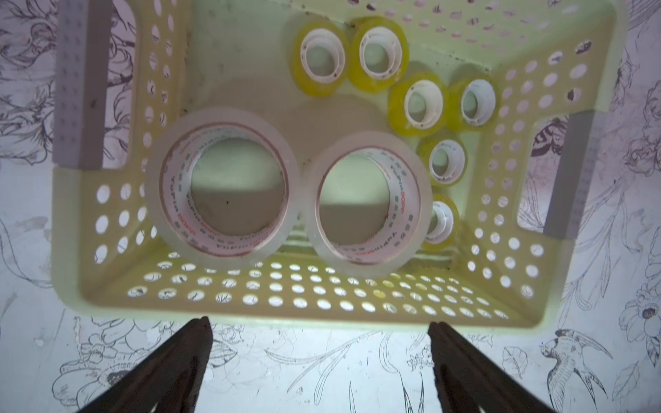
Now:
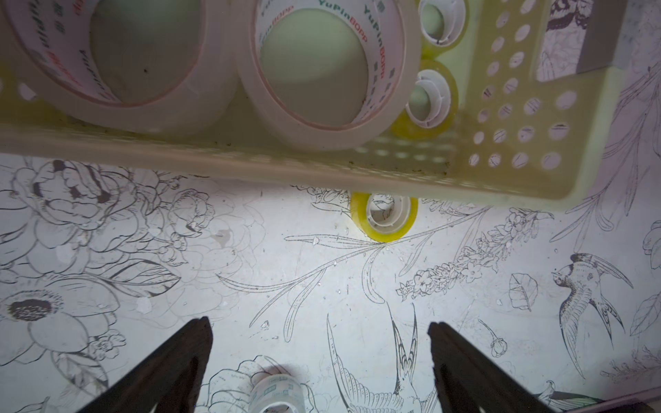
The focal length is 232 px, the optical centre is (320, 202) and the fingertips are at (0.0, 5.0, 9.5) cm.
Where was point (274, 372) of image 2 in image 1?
out of view
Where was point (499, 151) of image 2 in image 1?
[490, 267]
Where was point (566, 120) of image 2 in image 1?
[537, 264]
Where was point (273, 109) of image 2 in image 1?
[328, 253]
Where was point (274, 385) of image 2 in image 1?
out of view
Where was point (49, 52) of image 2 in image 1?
[178, 215]
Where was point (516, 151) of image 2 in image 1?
[503, 273]
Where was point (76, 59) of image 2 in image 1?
[186, 205]
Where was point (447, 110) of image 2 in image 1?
[450, 229]
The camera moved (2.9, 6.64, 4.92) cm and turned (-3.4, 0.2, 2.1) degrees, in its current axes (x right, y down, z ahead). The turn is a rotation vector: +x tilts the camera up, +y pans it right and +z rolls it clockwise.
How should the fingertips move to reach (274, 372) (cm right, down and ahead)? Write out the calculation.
In image 1: out of view, so can't triangulate
Estimated depth ≈ 19.3 cm
Right of the camera ≈ -3.8 cm
Down from the camera ≈ 13.3 cm
From the fingertips = (right, down, depth) - fingertips = (-3.8, 13.3, 19.3) - (0.0, 5.0, 9.5) = (-3.8, 8.3, 9.8) cm
Would closing now pinch that exact spot? no
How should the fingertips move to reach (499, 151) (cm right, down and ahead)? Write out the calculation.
In image 1: (490, 267)
Lens distortion: small, but non-square pixels can throw off triangulation
Estimated depth ≈ 14.7 cm
Right of the camera ≈ 11.4 cm
Down from the camera ≈ -3.0 cm
From the fingertips = (right, down, depth) - fingertips = (11.4, -3.0, 14.7) - (0.0, 5.0, 9.5) = (11.4, -8.0, 5.2) cm
Would closing now pinch that exact spot? no
